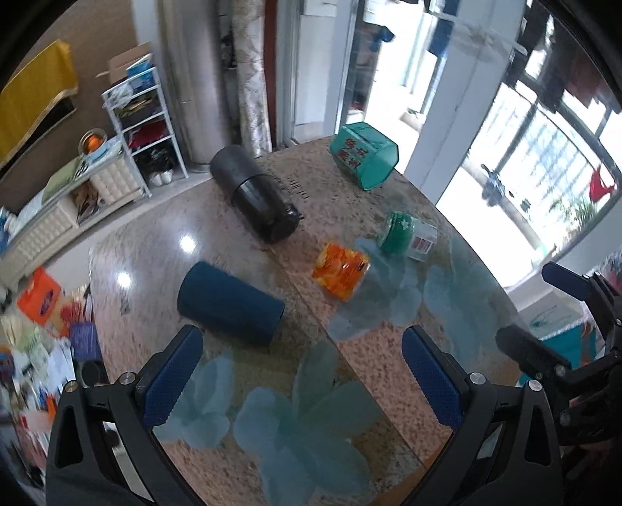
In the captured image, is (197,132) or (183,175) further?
(183,175)

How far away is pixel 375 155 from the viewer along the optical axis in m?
0.355

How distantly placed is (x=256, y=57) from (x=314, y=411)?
5.014ft

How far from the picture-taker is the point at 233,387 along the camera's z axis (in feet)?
0.843

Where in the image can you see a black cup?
[255,195]

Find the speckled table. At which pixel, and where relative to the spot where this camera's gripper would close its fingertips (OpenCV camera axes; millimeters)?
(369, 350), offset (84, 86, 159)

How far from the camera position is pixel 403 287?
13.29 inches

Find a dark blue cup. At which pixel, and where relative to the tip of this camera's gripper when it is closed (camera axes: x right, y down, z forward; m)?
(229, 308), offset (-0.082, 0.018, 0.114)

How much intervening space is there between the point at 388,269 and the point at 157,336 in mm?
357

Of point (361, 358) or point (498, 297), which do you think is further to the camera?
point (498, 297)

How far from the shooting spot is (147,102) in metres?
0.919

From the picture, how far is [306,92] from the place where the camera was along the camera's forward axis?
1393 mm

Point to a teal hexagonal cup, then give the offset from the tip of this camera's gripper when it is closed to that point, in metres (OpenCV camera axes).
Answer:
(366, 156), offset (0.099, -0.204, 0.230)

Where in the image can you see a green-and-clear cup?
(408, 236)

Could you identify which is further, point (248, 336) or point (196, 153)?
point (196, 153)

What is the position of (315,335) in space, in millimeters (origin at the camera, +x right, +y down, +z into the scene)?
(12, 99, 297)

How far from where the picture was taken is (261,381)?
0.866ft

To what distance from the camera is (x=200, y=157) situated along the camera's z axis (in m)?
1.445

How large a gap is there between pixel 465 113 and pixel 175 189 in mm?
1654

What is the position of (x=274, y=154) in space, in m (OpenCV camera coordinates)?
(-0.067, -0.220, 0.469)

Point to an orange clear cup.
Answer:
(341,275)

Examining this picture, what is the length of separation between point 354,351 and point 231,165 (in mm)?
323

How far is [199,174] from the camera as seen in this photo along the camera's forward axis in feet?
4.913
